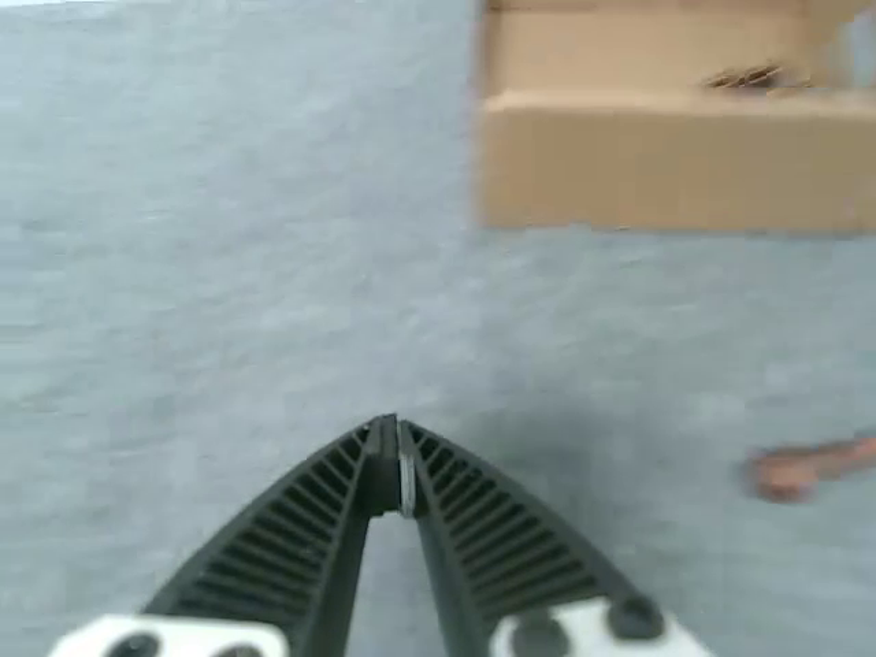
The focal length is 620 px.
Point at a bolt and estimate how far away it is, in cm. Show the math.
Position in the image: (812, 468)
Endpoints: (807, 446), (815, 491)
Span in pixels = √((815 − 807)² + (491 − 446)²) = 46 px
Real span ≈ 1.5 cm
Depth = focal length × real span / span in pixels = 620 × 1.5 / 46 = 20.2 cm
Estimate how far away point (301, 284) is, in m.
0.213
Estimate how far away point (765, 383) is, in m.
0.219
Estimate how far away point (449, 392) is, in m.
0.199
